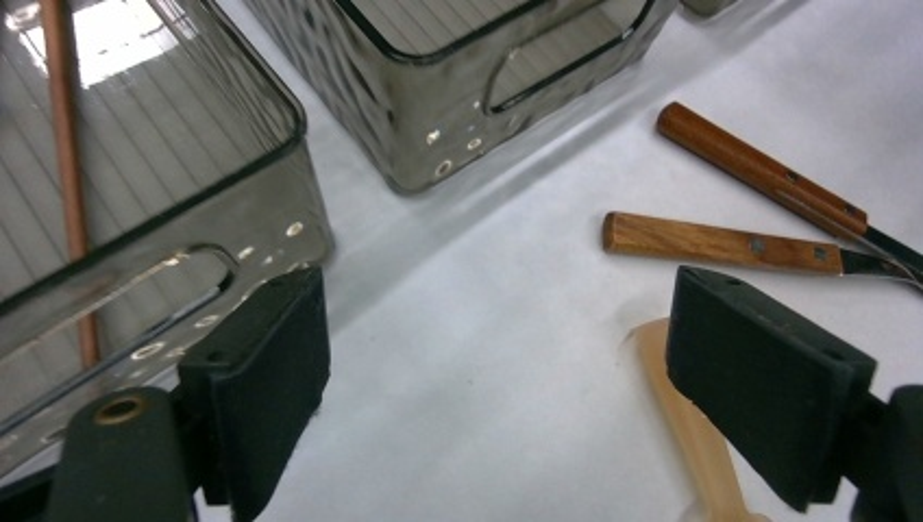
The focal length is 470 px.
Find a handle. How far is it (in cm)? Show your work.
Location: (789, 190)
Edges: (660, 113), (863, 232)
Apparent span = sqrt((863 - 660)^2 + (232 - 113)^2) = 235 px
Real span ≈ 9.9 cm
Distance = focal length * real span / apparent span = 470 * 9.9 / 235 = 19.8 cm
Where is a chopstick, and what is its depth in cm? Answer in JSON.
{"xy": [62, 38], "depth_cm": 19.6}
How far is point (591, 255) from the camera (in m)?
0.194
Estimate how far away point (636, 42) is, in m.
0.210
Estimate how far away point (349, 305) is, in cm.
17.6
